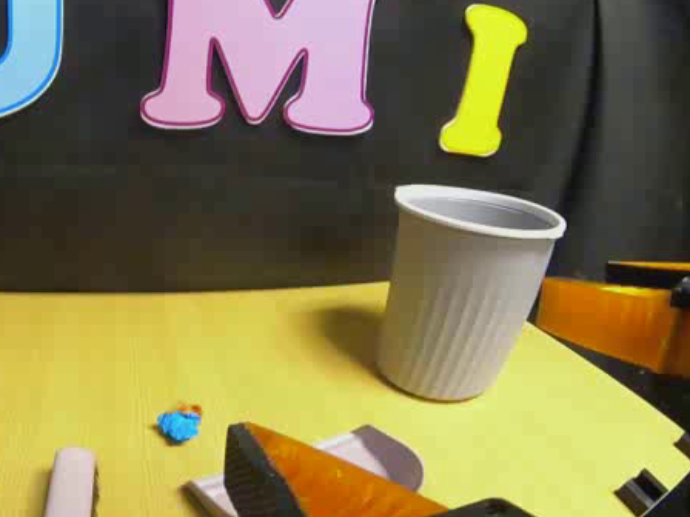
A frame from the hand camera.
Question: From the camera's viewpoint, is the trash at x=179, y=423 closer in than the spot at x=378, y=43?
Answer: Yes

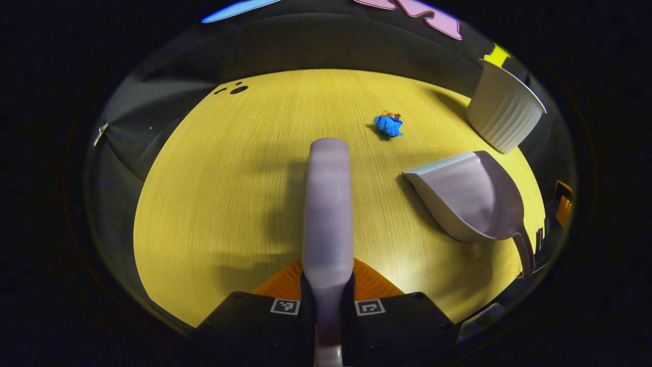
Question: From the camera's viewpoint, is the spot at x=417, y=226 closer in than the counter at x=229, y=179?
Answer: Yes

